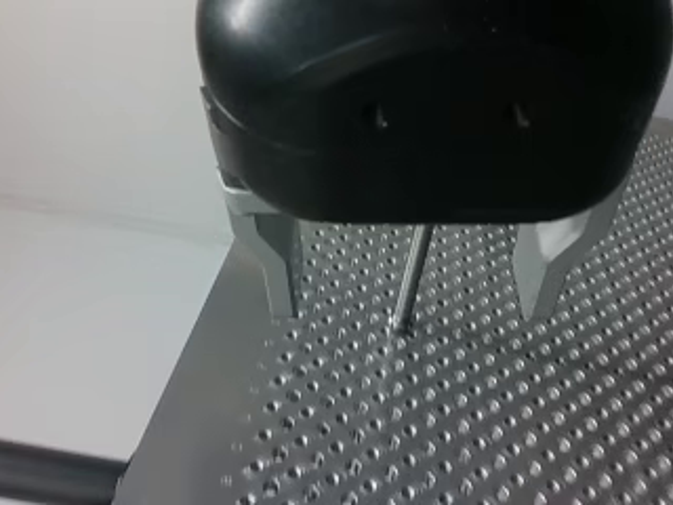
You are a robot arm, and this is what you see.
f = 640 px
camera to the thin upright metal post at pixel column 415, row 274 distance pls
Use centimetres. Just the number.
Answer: 40.4
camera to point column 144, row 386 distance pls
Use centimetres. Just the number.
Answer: 121.8
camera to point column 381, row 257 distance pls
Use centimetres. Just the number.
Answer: 49.5
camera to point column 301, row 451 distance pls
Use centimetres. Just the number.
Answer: 34.3
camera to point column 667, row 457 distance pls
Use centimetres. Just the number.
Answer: 36.8
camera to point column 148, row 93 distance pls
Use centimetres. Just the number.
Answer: 138.4
